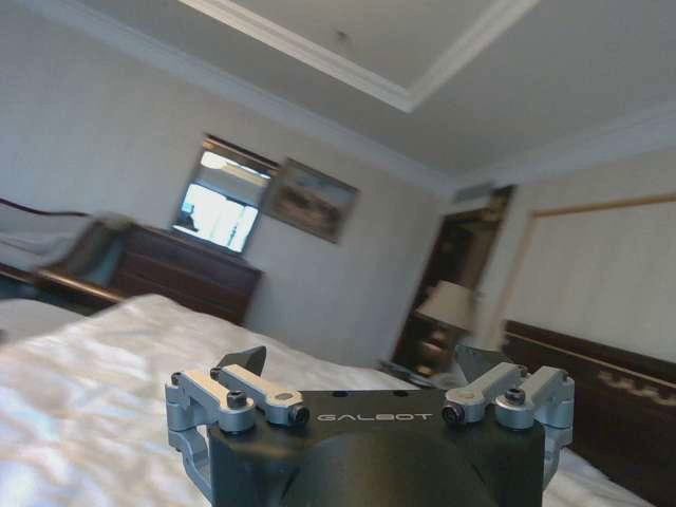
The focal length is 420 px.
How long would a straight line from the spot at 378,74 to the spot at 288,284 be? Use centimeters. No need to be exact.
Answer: I'd say 214 cm.
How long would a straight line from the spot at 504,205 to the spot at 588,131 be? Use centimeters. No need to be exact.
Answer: I'd say 84 cm.
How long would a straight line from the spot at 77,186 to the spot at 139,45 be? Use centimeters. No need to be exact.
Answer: I'd say 147 cm.
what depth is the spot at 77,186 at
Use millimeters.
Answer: About 3848 mm from the camera.
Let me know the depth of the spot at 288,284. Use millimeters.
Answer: The camera is 4257 mm from the spot at 288,284.
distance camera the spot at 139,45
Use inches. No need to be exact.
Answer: Depth: 157 in.
